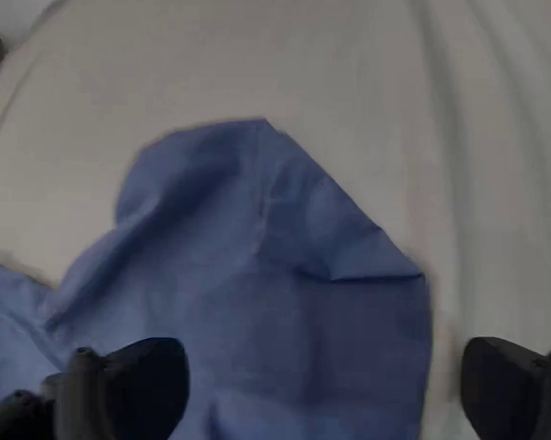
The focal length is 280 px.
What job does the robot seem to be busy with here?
Handling or folding a cloth
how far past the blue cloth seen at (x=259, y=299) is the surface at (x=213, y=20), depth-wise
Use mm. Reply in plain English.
The surface at (x=213, y=20) is more remote from the camera than the blue cloth seen at (x=259, y=299) by 81 mm.
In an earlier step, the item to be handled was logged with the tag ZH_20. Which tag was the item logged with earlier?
ZH_20
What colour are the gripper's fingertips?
The gripper's fingertips are black.
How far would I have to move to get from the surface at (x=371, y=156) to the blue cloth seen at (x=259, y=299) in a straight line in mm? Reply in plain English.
Going straight from the surface at (x=371, y=156) to the blue cloth seen at (x=259, y=299) covers 86 mm.
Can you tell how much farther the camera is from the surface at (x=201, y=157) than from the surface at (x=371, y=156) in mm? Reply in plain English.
The offset in depth of the surface at (x=201, y=157) relative to the surface at (x=371, y=156) is 23 mm.
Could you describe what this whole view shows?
A rumpled blue cloth with a creased, folded-looking corner lies on a pale, beige-grey surface that looks like a wrinkled sheet. Dark gripper fingers poke in at the lower left and lower right edges.
